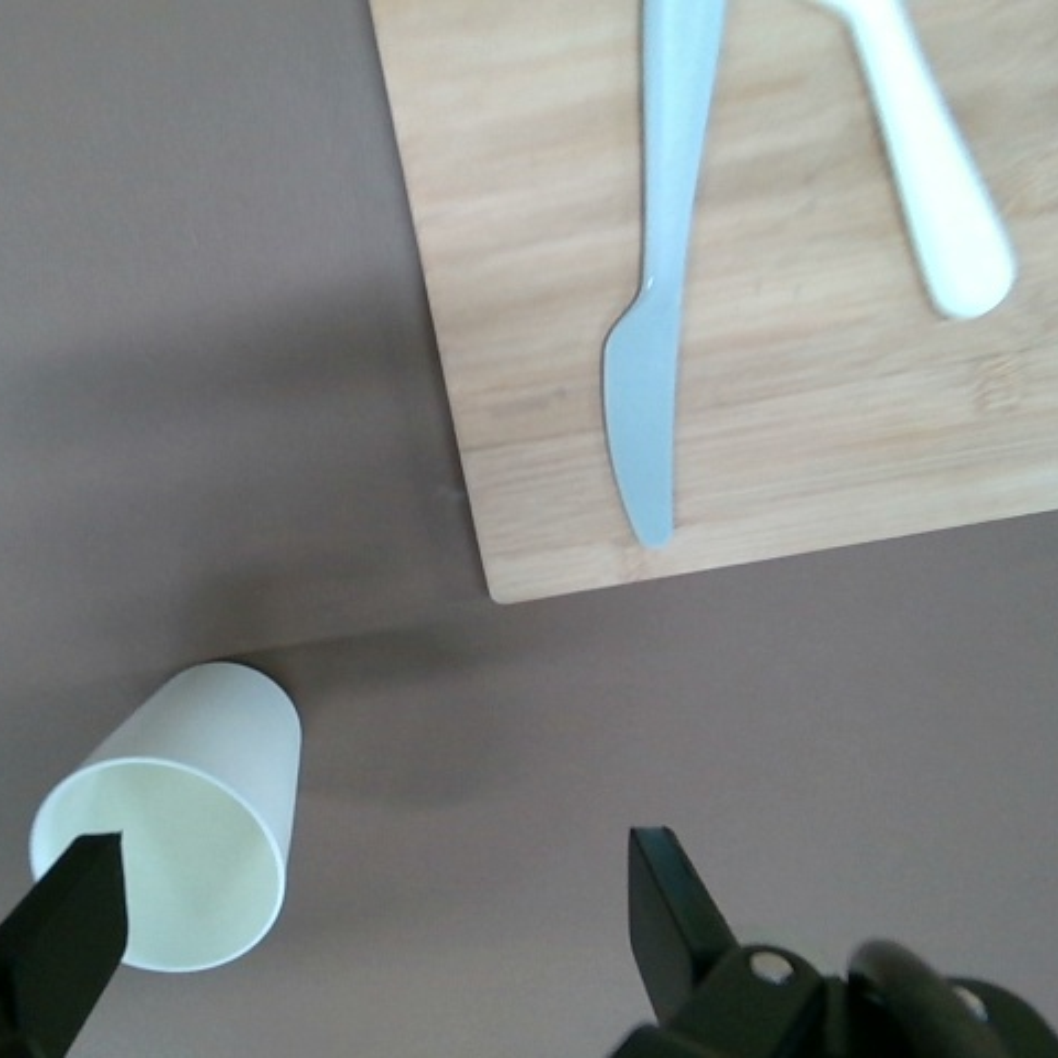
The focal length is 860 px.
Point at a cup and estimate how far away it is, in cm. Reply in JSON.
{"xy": [214, 860], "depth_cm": 29.8}
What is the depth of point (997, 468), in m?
0.273
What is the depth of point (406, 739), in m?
0.325
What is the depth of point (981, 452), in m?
0.271
